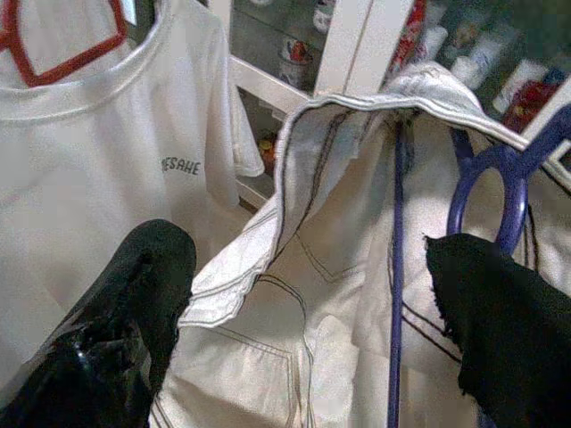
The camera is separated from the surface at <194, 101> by 39.2 cm.
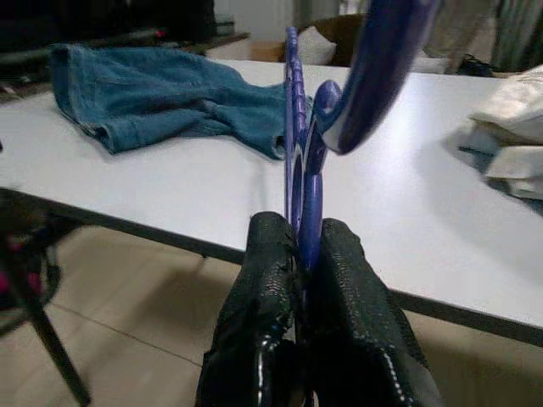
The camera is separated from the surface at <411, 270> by 23.8 cm.
